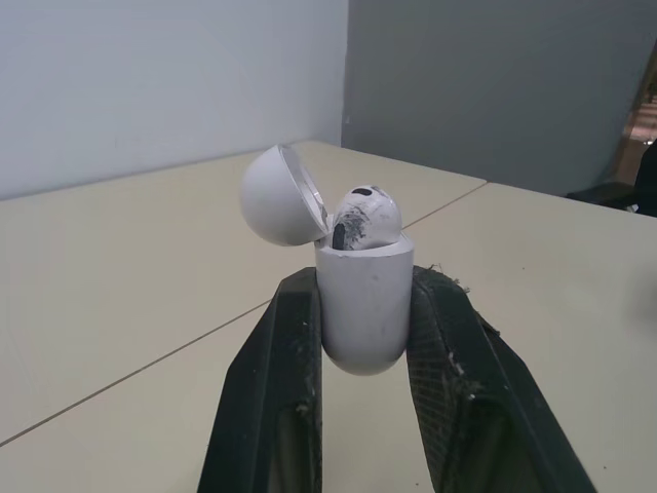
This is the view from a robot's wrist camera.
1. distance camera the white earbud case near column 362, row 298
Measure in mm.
75 mm.
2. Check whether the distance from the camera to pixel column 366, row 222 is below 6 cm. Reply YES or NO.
NO.
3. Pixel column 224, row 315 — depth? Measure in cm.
29.1 cm.
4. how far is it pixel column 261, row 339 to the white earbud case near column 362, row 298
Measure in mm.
20 mm.
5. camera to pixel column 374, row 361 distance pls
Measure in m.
0.079 m.
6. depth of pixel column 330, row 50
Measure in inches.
31.7 in.
